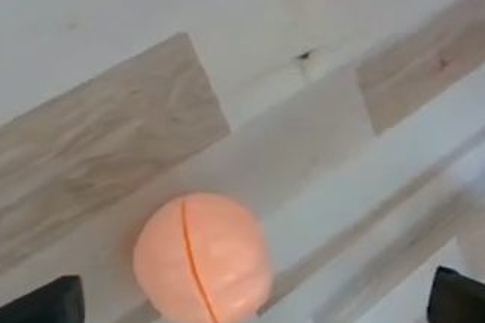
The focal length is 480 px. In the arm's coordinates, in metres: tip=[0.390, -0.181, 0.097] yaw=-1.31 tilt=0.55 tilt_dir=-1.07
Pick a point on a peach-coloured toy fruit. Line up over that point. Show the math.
Peach-coloured toy fruit: at (201, 262)
Where the gripper would land: (109, 212)
Error right in the image: about 0.017 m
Error up in the image: about -0.011 m
Image right, in the arm's axes = (cos(yaw), sin(yaw)) = (cos(-1.31), sin(-1.31)) = (0.258, -0.966)
Image up, in the arm's axes = (-sin(yaw), cos(yaw)) = (0.966, 0.258)
Move = error right * image right + error up * image up = 0.017 * (0.258, -0.966) + (-0.011) * (0.966, 0.258) = (-0.006, -0.019) m
Target = tip + move = (0.390, -0.181) + (-0.006, -0.019) = (0.384, -0.200) m
Distance to move = sqrt((-0.006)^2 + (-0.019)^2) = 0.01992 m
Lined up to begin with (within 0.02 m)? 0.01992 < 0.02, so yes
